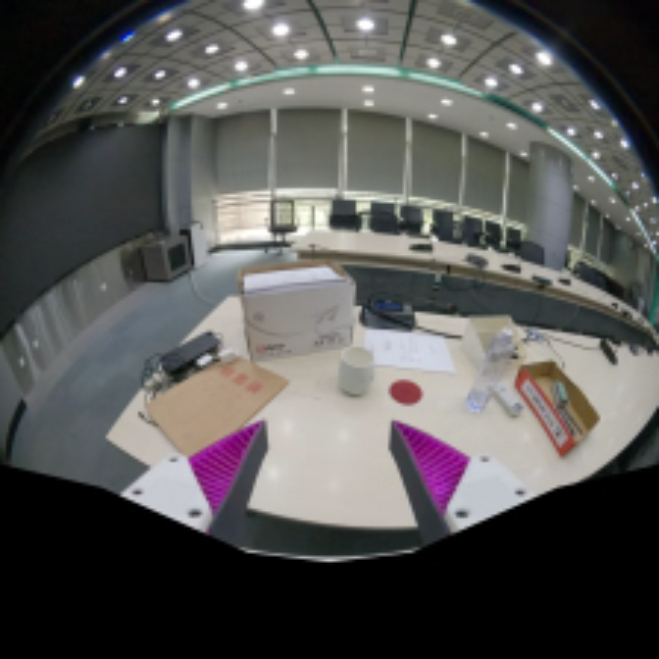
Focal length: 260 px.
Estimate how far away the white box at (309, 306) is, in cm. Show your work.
Physical size ≈ 30.3 cm
Endpoints: (245, 315), (353, 301)
Apparent size = √((353 − 245)² + (315 − 301)²) = 109 px
Distance from the camera = focal length × physical size / apparent size = 260 × 30.3 / 109 = 72.3 cm
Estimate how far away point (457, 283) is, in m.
1.964
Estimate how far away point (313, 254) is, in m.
1.993
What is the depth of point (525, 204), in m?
4.603
